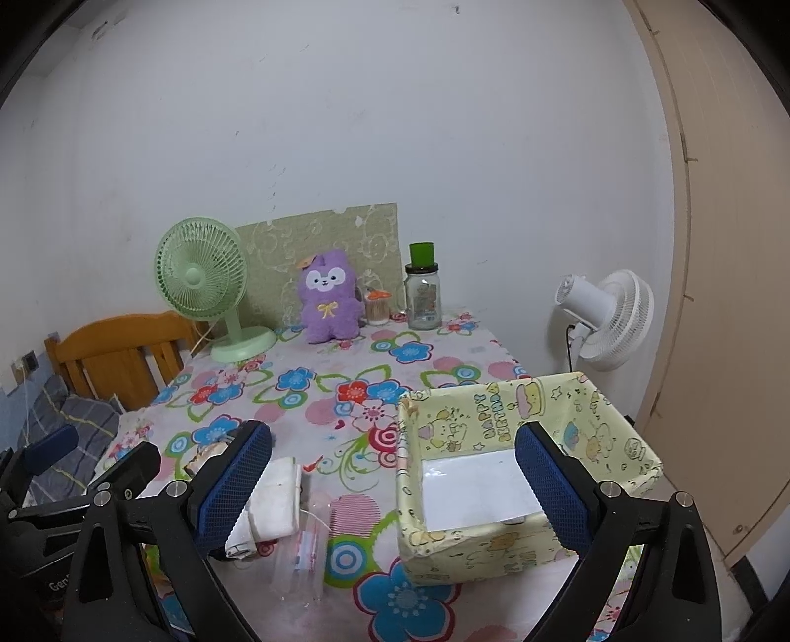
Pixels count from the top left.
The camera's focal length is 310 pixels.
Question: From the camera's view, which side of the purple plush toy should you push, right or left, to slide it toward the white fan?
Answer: left

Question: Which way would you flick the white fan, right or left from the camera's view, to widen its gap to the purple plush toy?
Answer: right

